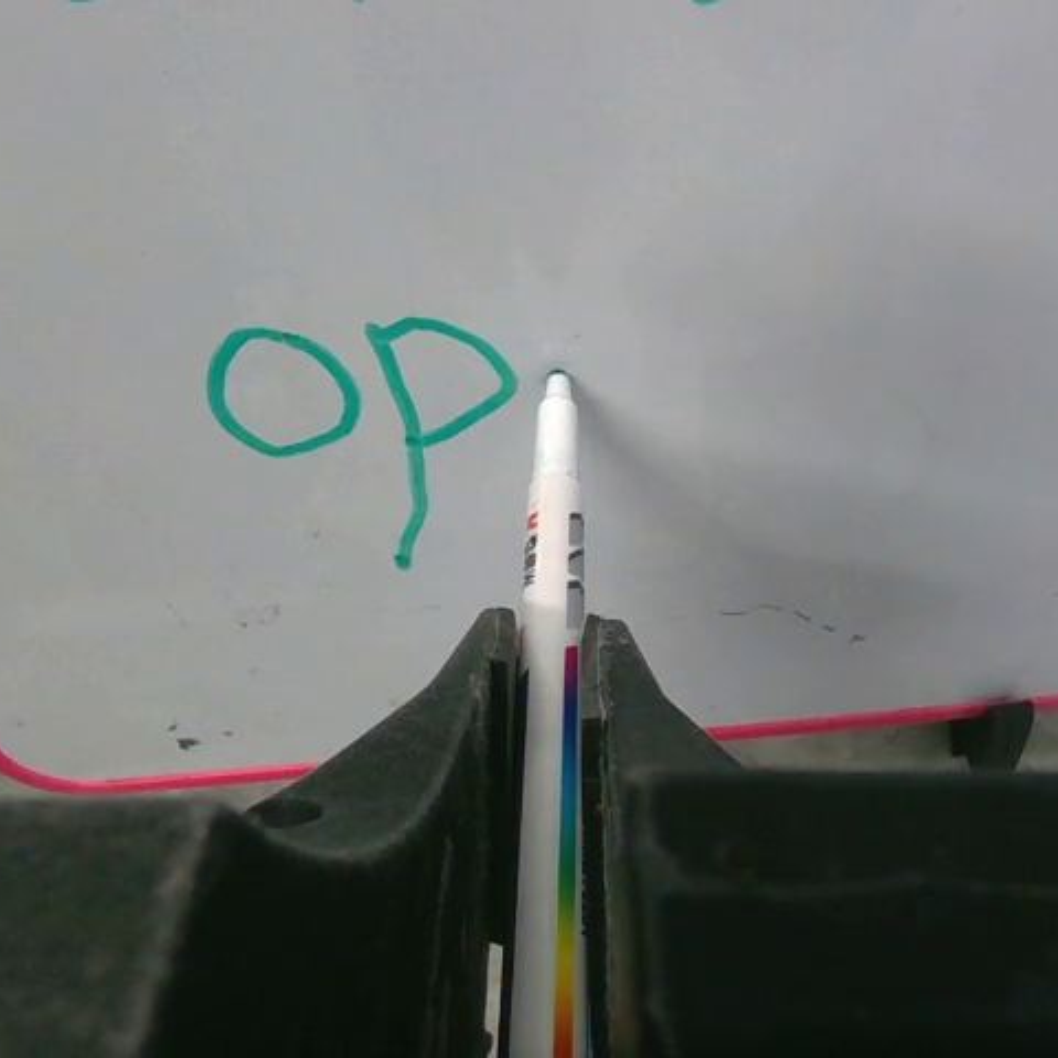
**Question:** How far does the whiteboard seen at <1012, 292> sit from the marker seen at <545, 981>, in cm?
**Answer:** Straight line: 16.1 centimeters.

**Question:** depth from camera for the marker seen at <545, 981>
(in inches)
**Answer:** Estimated at 4.0 inches.

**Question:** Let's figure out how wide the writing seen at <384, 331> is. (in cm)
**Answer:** I'd put it at 3.0 centimeters.

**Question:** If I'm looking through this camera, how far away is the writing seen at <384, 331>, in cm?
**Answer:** Roughly 18.7 centimeters.

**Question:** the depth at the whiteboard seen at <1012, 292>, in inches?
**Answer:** About 7.6 inches.

